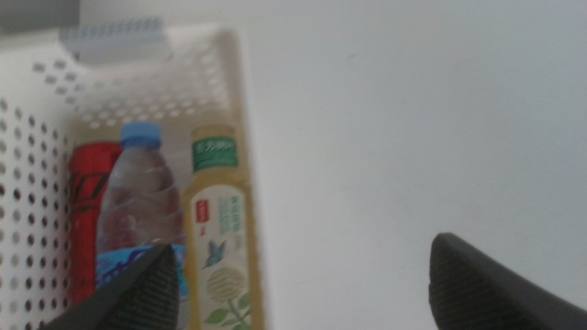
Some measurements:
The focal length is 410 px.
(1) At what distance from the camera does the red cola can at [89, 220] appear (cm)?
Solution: Close to 34.4 cm.
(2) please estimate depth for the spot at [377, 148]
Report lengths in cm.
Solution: Looks like 43.5 cm.
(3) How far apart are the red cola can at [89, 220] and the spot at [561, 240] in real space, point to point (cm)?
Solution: roughly 43.4 cm
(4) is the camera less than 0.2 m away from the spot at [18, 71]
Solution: no
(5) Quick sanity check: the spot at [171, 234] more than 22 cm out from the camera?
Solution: yes
